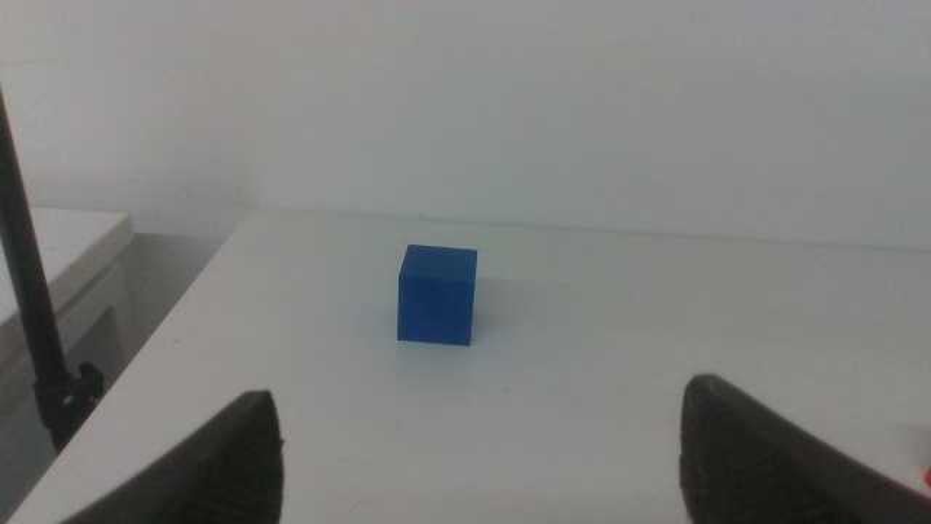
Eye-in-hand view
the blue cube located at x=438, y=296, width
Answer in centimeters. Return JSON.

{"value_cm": 5.0}

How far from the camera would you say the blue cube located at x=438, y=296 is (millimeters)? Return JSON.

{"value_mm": 442}

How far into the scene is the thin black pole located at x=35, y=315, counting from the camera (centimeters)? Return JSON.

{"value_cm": 43.5}

